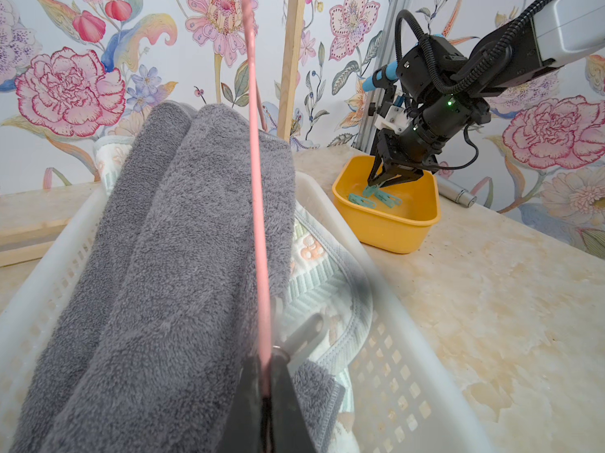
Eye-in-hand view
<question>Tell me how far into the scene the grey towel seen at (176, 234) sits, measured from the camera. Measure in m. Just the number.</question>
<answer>0.182</answer>
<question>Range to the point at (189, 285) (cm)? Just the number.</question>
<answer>16.3</answer>
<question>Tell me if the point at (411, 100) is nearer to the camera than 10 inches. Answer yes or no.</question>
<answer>no</answer>
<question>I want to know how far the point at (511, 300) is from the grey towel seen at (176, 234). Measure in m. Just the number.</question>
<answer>0.442</answer>
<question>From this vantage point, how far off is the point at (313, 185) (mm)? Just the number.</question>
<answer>361</answer>
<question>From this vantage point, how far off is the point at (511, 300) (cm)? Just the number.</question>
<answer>41.5</answer>
